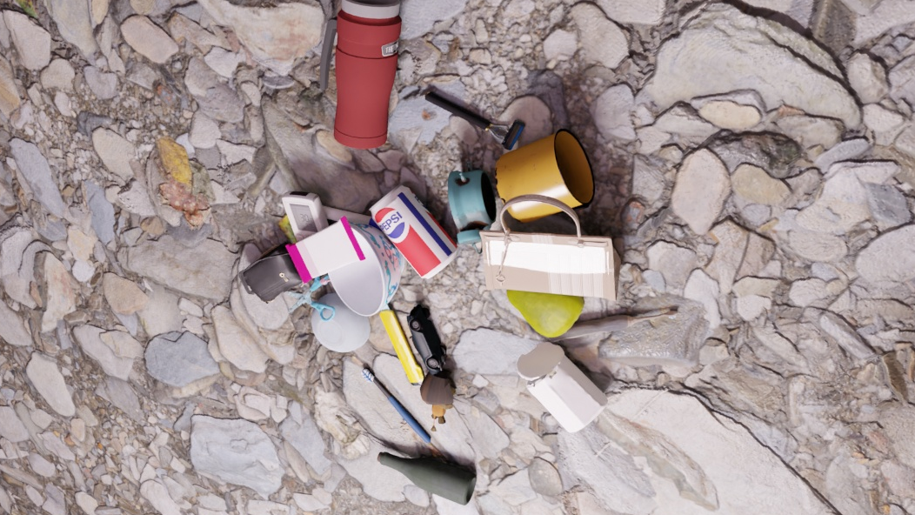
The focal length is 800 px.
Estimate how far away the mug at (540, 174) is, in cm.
103.3
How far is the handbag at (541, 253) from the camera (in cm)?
102.2
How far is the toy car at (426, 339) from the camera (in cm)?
124.9
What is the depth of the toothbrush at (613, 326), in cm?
111.5
